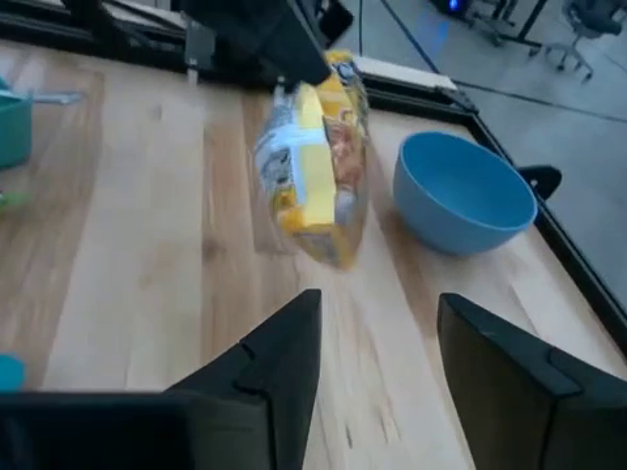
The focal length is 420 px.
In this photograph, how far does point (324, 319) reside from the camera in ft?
1.116

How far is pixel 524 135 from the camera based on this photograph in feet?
9.985

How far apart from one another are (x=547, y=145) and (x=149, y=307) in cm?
336.7

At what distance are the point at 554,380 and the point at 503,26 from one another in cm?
542.6

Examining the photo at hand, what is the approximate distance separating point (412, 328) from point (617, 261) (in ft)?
7.919

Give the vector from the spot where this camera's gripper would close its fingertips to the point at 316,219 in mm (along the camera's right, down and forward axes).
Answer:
(-16, -26, 78)

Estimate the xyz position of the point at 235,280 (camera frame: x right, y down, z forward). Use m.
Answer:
(-0.061, 0.036, 0.343)

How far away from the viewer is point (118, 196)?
37.2cm

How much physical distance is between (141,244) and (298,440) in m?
0.296

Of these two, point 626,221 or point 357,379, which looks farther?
point 626,221

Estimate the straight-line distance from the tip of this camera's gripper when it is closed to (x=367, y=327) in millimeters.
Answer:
245

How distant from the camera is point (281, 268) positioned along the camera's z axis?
36.5 cm

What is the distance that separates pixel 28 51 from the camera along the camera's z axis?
1.582 feet

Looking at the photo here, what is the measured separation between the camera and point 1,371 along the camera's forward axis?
241 mm

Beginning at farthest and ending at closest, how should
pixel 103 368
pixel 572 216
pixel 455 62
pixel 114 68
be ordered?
1. pixel 455 62
2. pixel 572 216
3. pixel 114 68
4. pixel 103 368

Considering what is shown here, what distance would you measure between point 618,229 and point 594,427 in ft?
9.876

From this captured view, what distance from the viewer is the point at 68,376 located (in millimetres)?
262

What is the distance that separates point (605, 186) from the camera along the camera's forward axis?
2.811 meters

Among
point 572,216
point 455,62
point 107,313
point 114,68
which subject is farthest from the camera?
point 455,62

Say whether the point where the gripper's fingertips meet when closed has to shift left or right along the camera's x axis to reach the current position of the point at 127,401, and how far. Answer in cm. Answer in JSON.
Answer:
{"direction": "left", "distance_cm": 3.3}

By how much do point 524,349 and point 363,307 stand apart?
0.956 feet

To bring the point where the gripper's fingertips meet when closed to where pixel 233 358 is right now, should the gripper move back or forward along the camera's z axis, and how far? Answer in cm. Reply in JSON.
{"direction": "back", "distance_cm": 3.9}

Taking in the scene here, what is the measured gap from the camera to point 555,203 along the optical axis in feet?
8.104

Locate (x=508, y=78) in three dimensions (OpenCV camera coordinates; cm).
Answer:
(178.3, -142.5, 375.4)

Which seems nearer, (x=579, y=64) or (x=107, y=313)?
(x=107, y=313)

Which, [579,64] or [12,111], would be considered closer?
[12,111]

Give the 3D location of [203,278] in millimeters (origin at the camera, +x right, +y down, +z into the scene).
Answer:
(-85, 34, 336)
